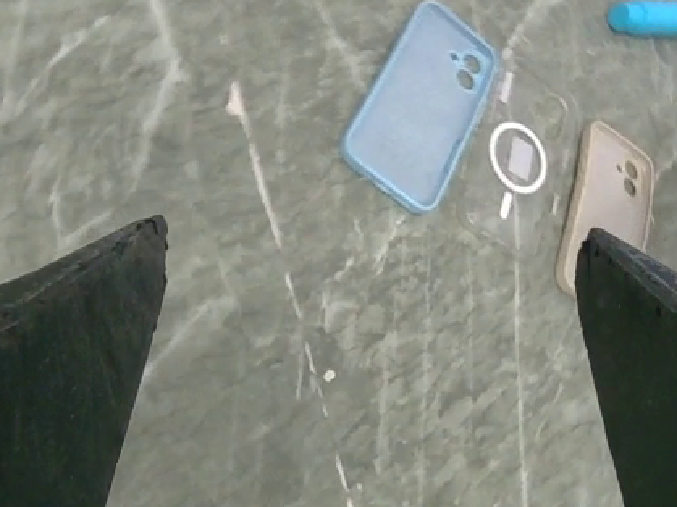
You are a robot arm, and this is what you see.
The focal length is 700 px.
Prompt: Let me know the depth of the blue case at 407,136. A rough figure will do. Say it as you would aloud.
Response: eighteen inches

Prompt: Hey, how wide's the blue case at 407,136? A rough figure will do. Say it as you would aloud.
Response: three inches

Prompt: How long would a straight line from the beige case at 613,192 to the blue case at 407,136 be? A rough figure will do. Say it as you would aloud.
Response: eight inches

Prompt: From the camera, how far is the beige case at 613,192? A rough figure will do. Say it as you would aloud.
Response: twenty-two inches

